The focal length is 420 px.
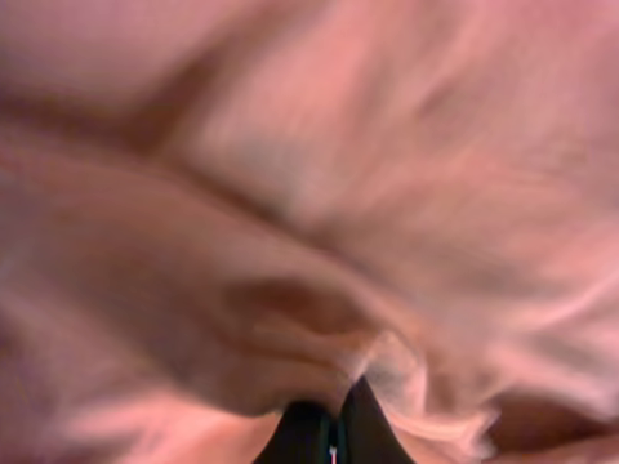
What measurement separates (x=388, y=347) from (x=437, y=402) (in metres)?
0.032

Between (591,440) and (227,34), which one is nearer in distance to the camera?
(227,34)

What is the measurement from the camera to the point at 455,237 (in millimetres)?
136

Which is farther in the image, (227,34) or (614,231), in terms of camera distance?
(614,231)

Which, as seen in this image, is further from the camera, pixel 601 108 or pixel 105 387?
pixel 601 108

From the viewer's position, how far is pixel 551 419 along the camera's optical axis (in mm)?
159

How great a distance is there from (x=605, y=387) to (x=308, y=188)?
0.484 feet

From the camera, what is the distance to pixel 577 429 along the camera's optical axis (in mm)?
163

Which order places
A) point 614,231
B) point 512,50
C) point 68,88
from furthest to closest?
point 614,231, point 512,50, point 68,88

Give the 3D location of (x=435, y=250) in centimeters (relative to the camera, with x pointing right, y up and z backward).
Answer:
(4.1, -0.6, -13.5)

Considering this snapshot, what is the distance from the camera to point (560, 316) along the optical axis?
5.87 inches

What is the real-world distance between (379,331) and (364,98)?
0.072 meters

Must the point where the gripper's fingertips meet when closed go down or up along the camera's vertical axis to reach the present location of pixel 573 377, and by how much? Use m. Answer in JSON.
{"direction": "down", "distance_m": 0.023}

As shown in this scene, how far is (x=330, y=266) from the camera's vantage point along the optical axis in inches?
4.97

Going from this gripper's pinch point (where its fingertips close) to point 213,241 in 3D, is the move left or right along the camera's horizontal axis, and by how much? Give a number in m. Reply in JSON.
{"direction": "left", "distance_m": 0.032}

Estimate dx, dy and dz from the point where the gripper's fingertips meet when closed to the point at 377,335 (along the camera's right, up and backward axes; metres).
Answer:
(0.016, 0.001, -0.038)

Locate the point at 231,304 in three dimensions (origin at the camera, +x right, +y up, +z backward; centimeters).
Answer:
(-2.2, -2.1, -12.2)

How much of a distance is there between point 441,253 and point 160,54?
10.0 cm

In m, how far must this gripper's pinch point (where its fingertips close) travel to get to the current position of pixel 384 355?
0.043

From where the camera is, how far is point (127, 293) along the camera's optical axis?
0.377 ft

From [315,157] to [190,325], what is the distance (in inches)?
2.32

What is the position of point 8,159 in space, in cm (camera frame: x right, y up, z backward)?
(-7.1, 1.7, -10.4)

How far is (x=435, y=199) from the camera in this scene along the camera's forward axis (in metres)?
0.132

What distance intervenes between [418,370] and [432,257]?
3.9 cm

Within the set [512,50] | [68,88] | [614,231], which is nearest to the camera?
[68,88]

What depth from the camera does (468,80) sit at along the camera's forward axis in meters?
0.127

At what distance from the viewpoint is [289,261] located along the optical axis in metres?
0.123
